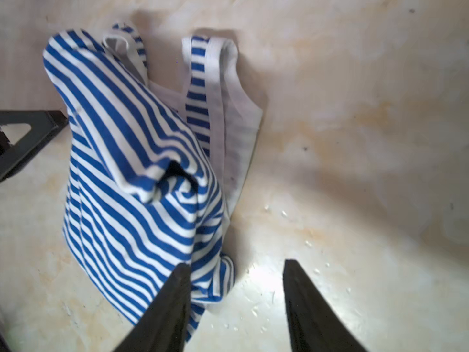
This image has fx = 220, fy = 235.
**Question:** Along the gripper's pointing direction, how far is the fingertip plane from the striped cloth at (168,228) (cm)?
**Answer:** 3.1 cm

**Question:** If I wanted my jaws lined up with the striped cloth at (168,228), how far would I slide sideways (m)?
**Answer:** 0.037 m to the left

